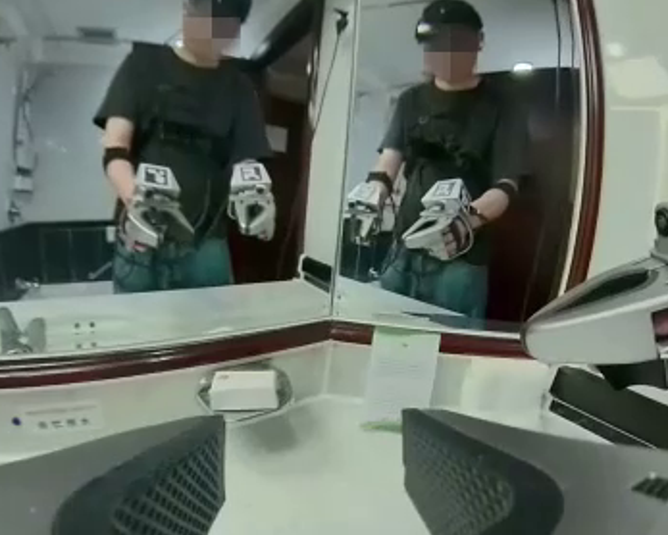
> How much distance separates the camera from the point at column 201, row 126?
approx. 79.3 cm
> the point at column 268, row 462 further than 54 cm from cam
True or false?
false
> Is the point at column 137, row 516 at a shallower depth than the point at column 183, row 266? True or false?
true
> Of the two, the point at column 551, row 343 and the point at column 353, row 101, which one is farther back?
the point at column 353, row 101
